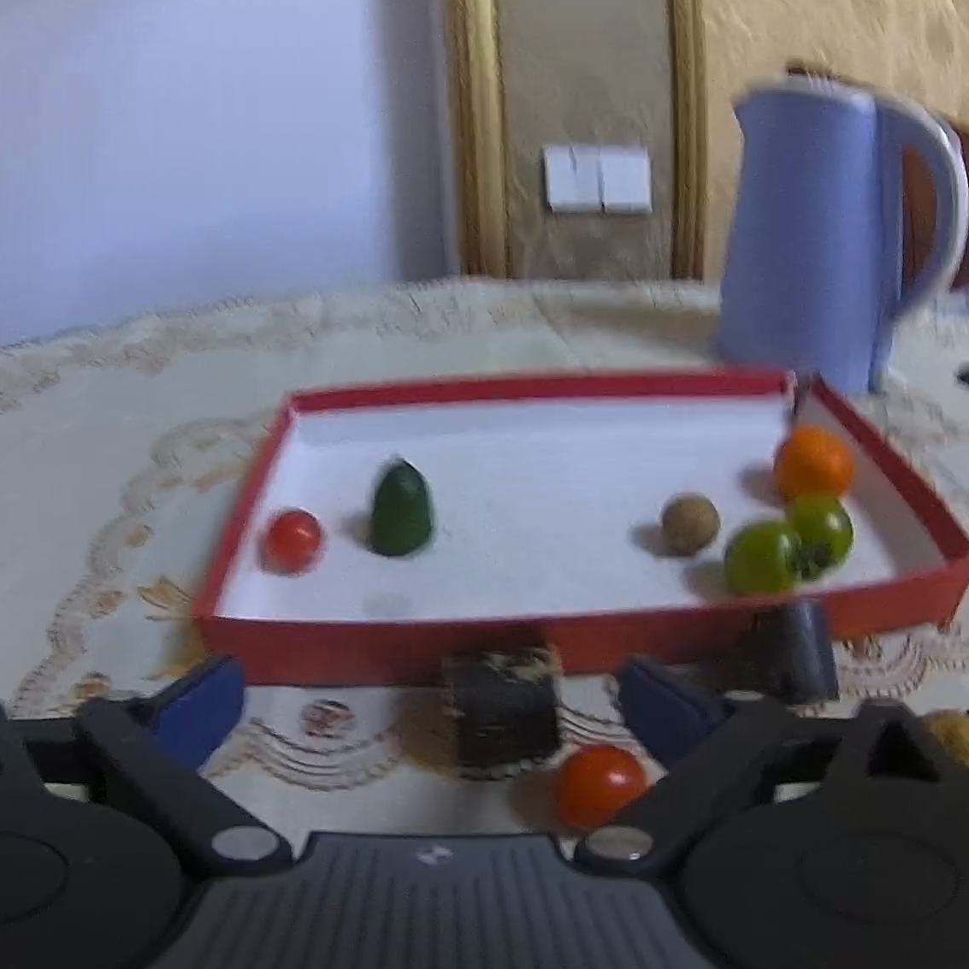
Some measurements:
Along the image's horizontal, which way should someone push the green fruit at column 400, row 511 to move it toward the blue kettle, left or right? right
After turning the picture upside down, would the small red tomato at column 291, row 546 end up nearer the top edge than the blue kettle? yes
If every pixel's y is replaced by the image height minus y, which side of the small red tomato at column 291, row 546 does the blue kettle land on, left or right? right
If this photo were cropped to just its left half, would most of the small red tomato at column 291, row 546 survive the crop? yes
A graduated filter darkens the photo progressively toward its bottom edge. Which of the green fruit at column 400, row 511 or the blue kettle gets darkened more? the green fruit
